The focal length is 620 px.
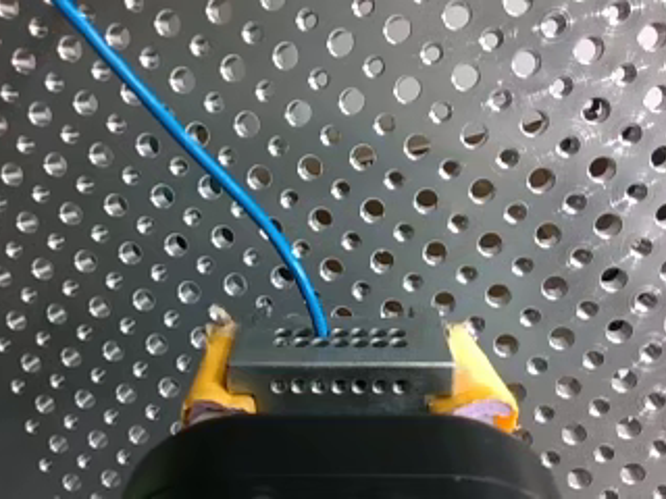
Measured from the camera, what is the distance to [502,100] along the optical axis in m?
0.22

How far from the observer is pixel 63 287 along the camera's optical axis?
0.26 metres

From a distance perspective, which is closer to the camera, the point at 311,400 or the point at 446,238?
the point at 311,400

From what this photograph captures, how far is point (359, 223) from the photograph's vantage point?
235mm

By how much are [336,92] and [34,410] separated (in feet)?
0.63

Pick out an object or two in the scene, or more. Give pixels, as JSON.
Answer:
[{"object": "dark connector block", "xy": [344, 350]}, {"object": "blue cable", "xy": [207, 161]}]

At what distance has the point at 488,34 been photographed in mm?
213

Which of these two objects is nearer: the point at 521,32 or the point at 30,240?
the point at 521,32

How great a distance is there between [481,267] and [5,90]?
0.20 metres

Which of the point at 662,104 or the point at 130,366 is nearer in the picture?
the point at 662,104

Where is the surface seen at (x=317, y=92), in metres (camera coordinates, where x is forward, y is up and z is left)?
(0.226, 0.056, 0.006)

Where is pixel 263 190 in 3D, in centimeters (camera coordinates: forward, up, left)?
(23.7, 2.2, 2.6)

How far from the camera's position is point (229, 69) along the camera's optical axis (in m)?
0.23

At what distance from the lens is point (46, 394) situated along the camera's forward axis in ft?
0.90

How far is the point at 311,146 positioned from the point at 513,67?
0.245 feet

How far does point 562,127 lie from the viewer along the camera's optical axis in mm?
217

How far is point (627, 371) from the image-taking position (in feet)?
0.77

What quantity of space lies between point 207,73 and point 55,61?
60 mm
